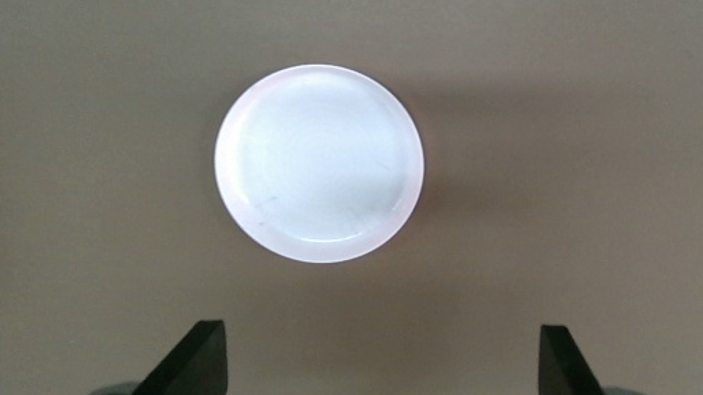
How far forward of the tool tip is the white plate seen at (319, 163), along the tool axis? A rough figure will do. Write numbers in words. Thirteen inches
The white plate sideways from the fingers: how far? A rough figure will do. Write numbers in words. Left by three inches
